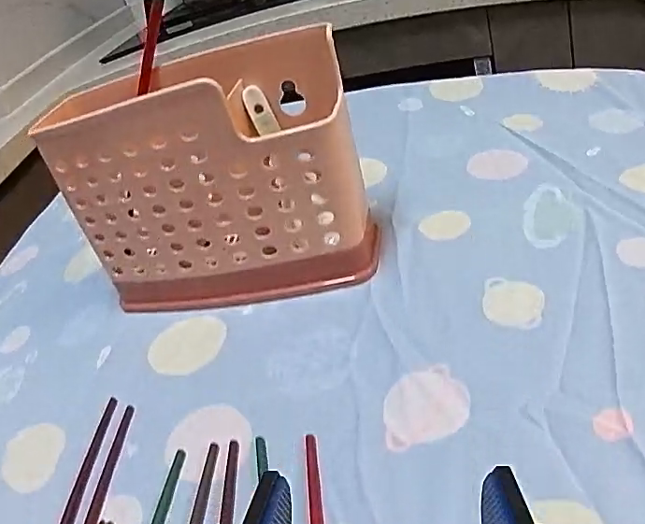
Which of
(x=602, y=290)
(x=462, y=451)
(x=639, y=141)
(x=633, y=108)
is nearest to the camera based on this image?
(x=462, y=451)

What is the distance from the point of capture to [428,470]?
23.5 cm

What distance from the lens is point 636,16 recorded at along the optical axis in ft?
2.337

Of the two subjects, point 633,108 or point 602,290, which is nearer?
point 602,290

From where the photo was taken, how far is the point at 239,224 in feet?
1.099

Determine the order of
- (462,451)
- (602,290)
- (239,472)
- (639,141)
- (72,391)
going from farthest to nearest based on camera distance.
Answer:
(639,141)
(72,391)
(602,290)
(239,472)
(462,451)

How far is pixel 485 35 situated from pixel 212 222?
0.618m

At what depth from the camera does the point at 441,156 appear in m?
0.450

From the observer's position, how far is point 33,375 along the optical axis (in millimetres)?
371

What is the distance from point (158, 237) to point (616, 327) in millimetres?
268

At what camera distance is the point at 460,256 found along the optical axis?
0.345 m

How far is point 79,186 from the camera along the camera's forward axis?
33.8 cm

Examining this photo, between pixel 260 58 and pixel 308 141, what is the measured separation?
73mm

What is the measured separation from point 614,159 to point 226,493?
0.353 metres

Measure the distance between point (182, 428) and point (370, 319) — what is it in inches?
4.69

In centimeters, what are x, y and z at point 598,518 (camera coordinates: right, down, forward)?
(10.8, 9.9, 19.3)

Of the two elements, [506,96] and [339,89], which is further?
[506,96]

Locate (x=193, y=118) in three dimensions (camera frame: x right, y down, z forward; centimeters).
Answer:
(-6.8, -7.6, 29.4)

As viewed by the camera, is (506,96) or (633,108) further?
(506,96)

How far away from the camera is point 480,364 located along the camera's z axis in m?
0.274

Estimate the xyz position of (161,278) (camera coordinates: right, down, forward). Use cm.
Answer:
(-10.6, 0.9, 37.2)

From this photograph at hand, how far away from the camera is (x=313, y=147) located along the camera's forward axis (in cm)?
30.3

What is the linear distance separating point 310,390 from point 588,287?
0.161 meters
